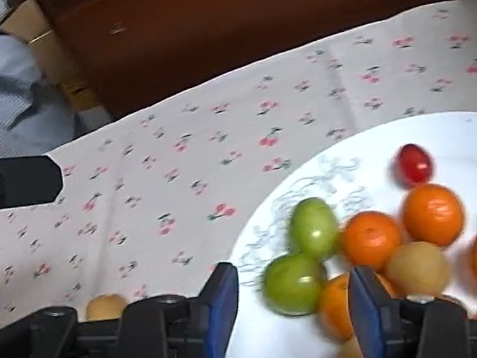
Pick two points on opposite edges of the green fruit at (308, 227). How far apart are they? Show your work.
Real size ≈ 2.6 cm
Edge pixels: (288, 225), (339, 231)
Size in pixels = √((339 − 288)² + (231 − 225)²) = 51 px
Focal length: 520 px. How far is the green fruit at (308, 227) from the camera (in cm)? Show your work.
Depth = focal length × real size / size in pixels = 520 × 2.6 / 51 = 26.5 cm
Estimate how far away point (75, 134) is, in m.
0.722
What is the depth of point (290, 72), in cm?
41.0
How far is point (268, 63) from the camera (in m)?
0.429
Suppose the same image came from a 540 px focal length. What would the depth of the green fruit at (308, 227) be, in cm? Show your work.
Depth = focal length × real size / size in pixels = 540 × 2.6 / 51 = 27.5 cm
